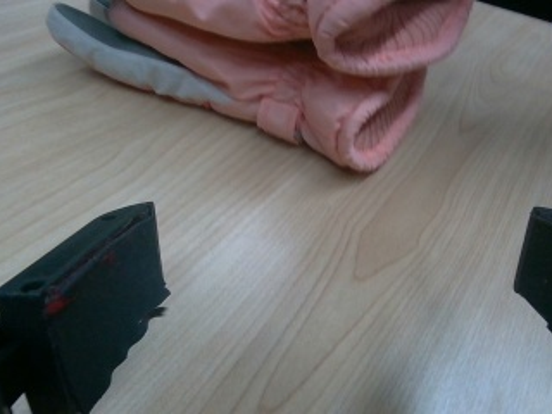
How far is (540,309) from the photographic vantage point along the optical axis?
0.079 metres

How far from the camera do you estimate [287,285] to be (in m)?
0.143

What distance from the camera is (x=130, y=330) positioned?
3.07 inches

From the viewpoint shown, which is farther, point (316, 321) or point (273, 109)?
point (273, 109)

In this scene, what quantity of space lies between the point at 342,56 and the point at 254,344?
0.116m

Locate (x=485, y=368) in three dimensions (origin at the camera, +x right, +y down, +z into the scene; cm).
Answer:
(7.2, 5.5, 12.2)

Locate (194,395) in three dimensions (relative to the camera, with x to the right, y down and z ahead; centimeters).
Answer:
(-2.5, 5.8, 11.6)

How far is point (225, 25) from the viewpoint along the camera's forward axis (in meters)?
0.175

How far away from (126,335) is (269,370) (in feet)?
0.195

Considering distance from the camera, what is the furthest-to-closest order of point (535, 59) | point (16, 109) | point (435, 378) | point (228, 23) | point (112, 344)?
point (535, 59) > point (16, 109) > point (228, 23) > point (435, 378) > point (112, 344)

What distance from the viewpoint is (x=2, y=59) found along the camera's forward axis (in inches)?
9.69

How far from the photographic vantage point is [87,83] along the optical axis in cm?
23.3

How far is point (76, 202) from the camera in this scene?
0.550 ft

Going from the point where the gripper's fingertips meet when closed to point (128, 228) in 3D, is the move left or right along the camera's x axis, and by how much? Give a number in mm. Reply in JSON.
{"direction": "left", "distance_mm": 48}

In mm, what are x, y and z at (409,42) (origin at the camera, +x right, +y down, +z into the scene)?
(58, -72, 158)

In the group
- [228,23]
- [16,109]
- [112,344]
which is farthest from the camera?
[16,109]

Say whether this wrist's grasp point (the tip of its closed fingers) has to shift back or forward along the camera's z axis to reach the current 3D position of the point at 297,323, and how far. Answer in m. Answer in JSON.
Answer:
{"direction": "forward", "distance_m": 0.020}

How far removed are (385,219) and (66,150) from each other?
157 millimetres

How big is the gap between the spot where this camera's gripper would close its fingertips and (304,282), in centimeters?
3.9

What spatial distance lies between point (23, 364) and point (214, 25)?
16.1cm

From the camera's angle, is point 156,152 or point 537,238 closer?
point 537,238

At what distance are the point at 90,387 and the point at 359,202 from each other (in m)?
0.133

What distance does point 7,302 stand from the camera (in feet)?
0.189

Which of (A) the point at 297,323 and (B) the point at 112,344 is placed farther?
(A) the point at 297,323

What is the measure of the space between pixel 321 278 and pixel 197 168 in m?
0.083

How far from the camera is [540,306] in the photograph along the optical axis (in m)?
0.079

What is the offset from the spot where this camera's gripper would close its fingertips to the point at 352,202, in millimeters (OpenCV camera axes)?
(18, -10, 61)
